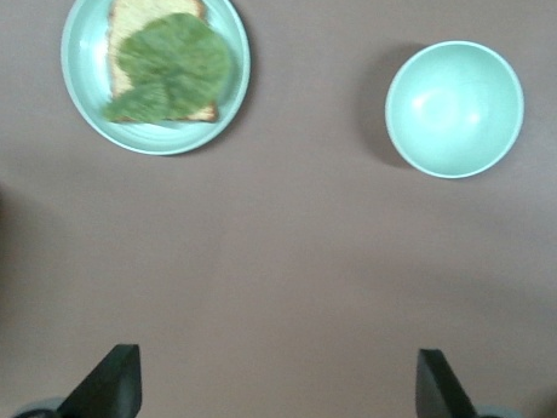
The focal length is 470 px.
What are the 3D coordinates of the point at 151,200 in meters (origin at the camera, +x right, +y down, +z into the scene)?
(-0.146, -0.010, 0.555)

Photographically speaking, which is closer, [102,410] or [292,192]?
[102,410]

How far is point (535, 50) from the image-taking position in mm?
484

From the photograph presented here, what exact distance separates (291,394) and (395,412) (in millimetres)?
131

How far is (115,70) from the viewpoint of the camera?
20.02 inches

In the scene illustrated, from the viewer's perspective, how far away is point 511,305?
1.764 ft

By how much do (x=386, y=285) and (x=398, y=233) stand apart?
0.064 meters

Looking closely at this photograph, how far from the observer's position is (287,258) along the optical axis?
0.552 metres

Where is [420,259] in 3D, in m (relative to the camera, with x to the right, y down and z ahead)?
(0.166, 0.059, 0.538)

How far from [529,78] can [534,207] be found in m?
0.145

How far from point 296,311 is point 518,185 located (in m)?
0.295

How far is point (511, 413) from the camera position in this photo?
0.562 metres

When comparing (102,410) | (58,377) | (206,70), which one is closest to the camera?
(102,410)

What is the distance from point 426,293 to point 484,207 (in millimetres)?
120

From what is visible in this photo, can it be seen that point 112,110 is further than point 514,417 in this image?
No

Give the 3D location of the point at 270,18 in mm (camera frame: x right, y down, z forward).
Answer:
(-8, -207, 505)

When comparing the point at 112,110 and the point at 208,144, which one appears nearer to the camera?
the point at 112,110

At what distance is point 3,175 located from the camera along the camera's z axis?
56.6 centimetres

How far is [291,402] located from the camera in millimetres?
585

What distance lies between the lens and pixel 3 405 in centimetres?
62.2

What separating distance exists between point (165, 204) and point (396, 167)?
0.269m

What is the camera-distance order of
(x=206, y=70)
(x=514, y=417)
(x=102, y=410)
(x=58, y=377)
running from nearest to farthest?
(x=102, y=410)
(x=206, y=70)
(x=514, y=417)
(x=58, y=377)

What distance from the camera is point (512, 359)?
0.549 metres
